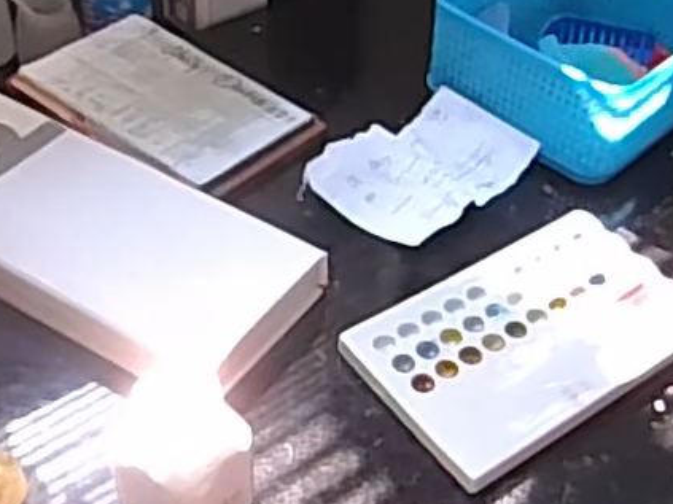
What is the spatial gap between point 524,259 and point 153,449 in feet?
0.716

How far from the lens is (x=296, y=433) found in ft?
1.477

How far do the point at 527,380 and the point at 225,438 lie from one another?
14.6 centimetres

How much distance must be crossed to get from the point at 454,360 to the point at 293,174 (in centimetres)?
15.0

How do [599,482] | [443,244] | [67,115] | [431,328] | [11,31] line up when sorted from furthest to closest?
[11,31]
[67,115]
[443,244]
[431,328]
[599,482]

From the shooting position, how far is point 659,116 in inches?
23.31

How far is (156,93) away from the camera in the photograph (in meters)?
0.600

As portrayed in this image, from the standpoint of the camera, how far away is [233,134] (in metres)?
0.577

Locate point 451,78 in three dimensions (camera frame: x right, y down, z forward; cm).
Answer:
(6.6, -10.0, 60.9)

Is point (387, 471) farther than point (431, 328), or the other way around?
point (431, 328)

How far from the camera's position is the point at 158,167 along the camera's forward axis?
0.548 metres

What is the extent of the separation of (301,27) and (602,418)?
38.9cm

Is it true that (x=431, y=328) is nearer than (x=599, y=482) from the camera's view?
No

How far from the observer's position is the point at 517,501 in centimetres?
42.6

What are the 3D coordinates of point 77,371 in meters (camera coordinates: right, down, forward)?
(-0.115, 0.053, 0.478)

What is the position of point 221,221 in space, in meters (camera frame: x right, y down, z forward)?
(-0.054, -0.014, 0.510)

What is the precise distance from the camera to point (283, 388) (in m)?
0.468

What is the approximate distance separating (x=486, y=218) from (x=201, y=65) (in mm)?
193

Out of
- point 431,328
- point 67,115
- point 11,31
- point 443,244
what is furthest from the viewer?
point 11,31

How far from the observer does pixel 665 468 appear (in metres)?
0.445

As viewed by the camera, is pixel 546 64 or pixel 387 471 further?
pixel 546 64

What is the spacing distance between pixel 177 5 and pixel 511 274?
0.312m

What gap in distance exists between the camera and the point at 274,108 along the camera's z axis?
0.594 metres
